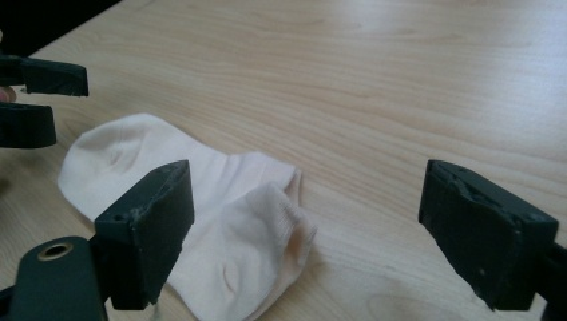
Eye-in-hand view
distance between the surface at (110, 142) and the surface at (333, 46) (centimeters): 20
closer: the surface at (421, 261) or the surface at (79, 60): surface at (421, 261)
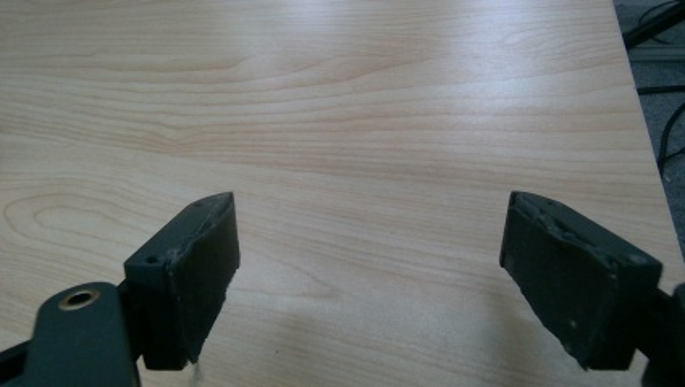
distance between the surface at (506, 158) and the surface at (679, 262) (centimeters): 6
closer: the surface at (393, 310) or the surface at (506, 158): surface at (393, 310)
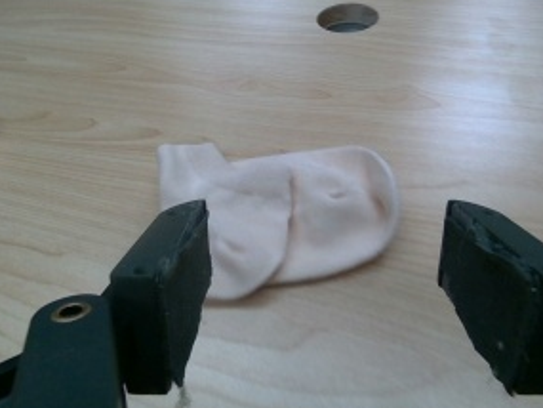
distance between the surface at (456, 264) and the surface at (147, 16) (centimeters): 38
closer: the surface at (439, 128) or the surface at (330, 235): surface at (330, 235)
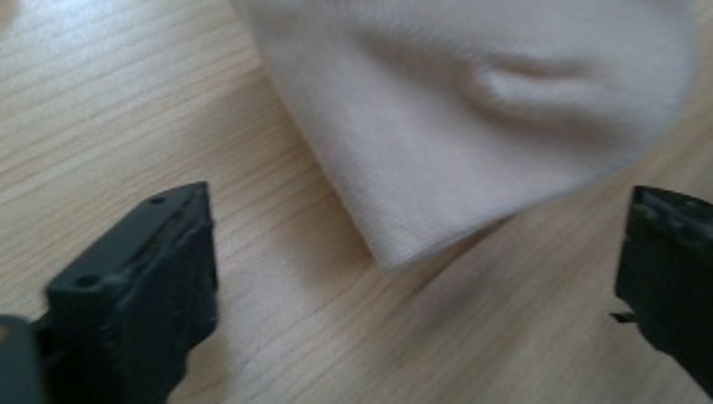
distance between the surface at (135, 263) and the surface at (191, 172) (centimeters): 6
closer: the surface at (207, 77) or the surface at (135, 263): surface at (135, 263)
